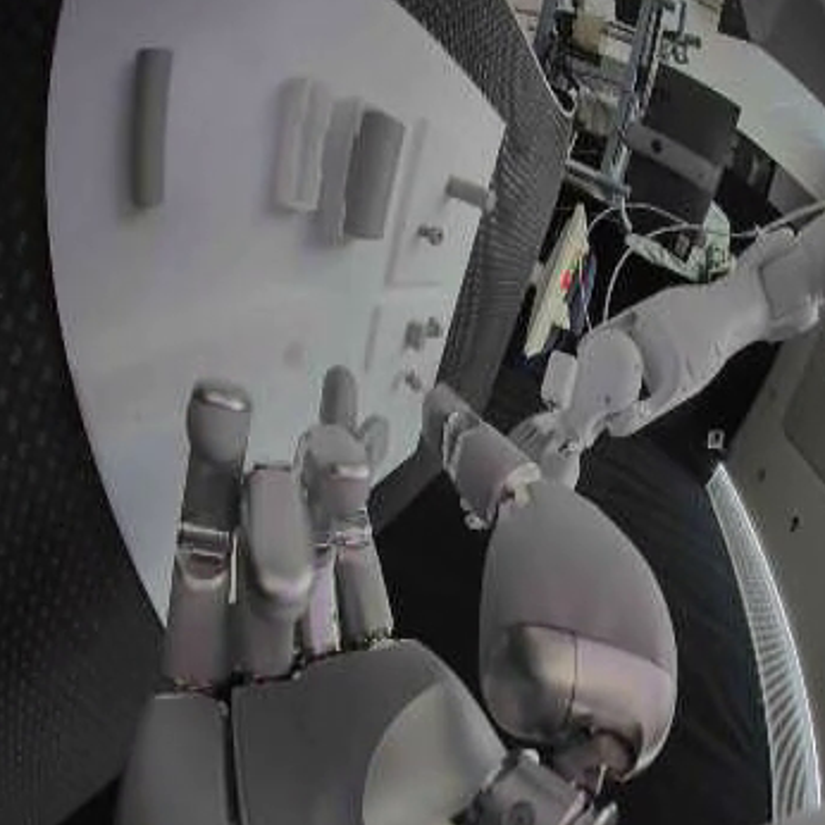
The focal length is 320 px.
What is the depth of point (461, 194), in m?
0.238
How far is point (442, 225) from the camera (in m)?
0.271
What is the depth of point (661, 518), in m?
1.651
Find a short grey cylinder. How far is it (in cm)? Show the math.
Location: (373, 168)
Endpoints: (358, 237), (384, 114)
Apparent size = √((384 − 358)² + (237 − 114)²) = 126 px
Real size ≈ 6.0 cm
Distance = focal length × real size / apparent size = 320 × 6.0 / 126 = 15.2 cm
